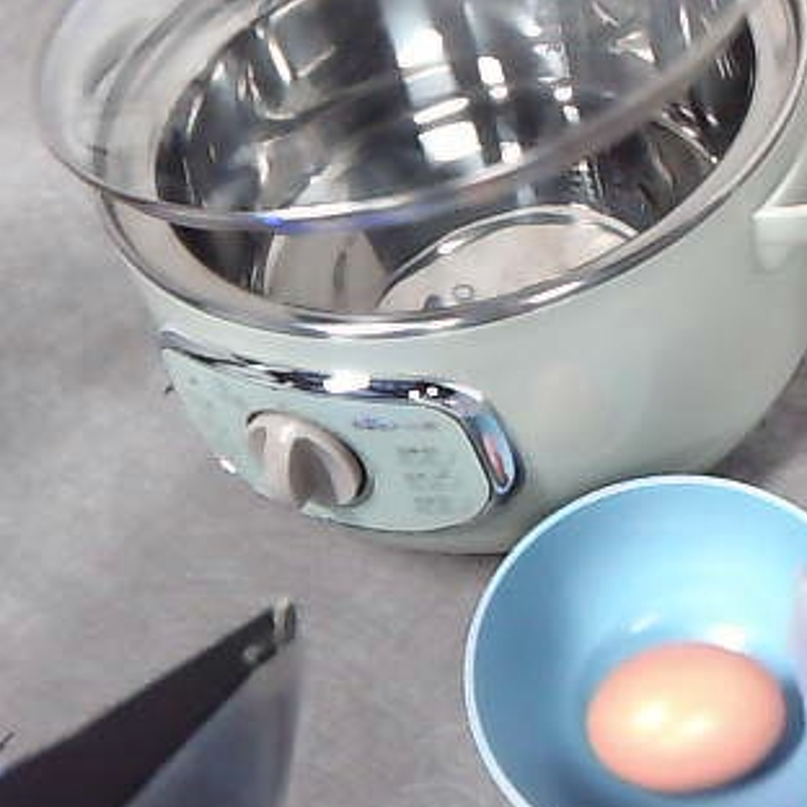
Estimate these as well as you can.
**If I'm looking through this camera, how far away is the egg at column 689, row 717?**
~0.336 m

**Q: distance between the egg at column 689, row 717 and the plate at column 565, row 596?**
~0.059 m

**I'm wondering whether the egg at column 689, row 717 is less wide than 0.03 m.**
no

